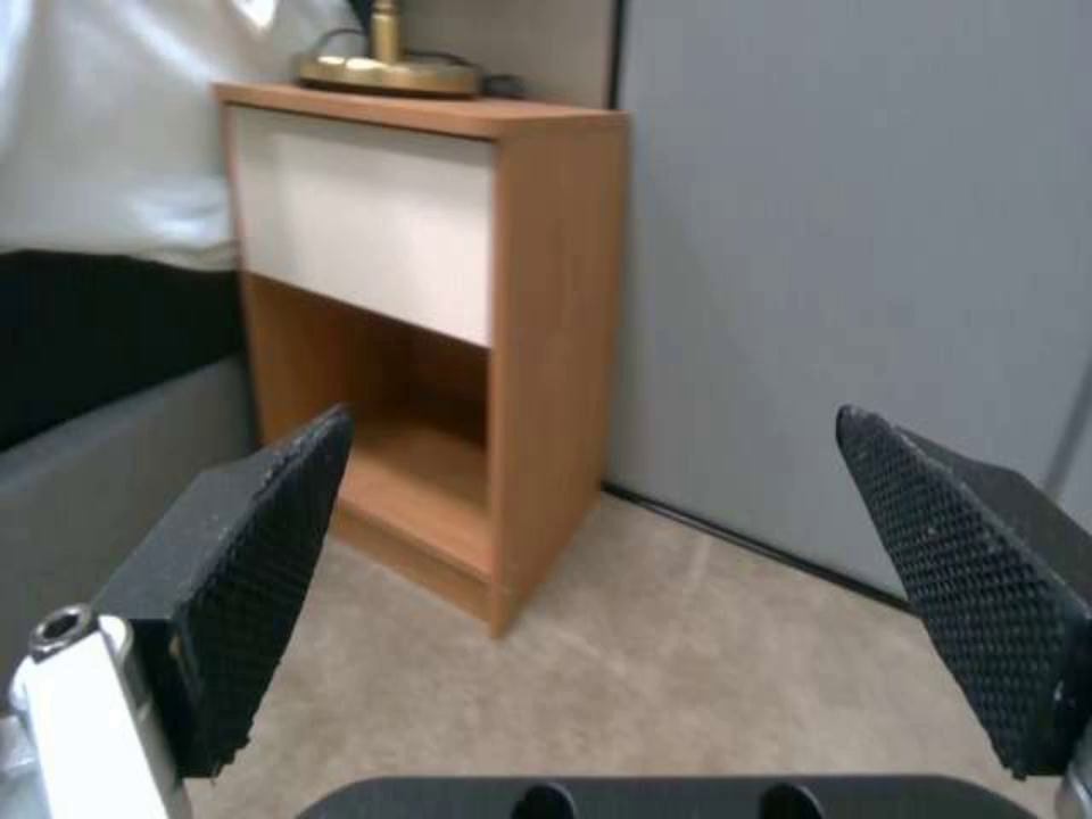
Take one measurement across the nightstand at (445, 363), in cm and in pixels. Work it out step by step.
Physical size: about 49.5 cm
Endpoints: (251, 351), (613, 375)
Size in the image = sqrt((613 - 251)^2 + (375 - 351)^2) = 363 px
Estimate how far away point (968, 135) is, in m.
0.564
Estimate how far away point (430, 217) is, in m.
0.534
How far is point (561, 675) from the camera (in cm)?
63.0
